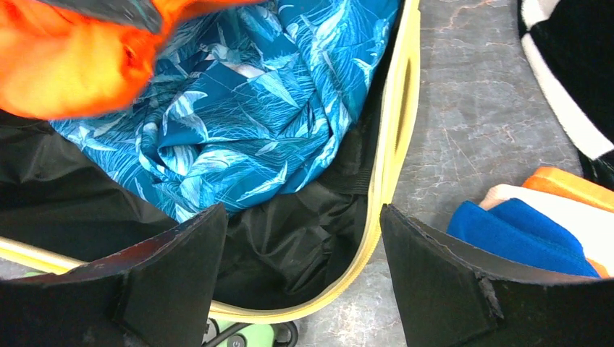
(1) does the gripper need to shift right to line up with the blue garment at [510, 230]
Solution: Yes
(2) Along the approach direction, how far is the blue garment at [510, 230] past the fingertips? Use centimetres. Roughly is fine.
Solution: 5 cm
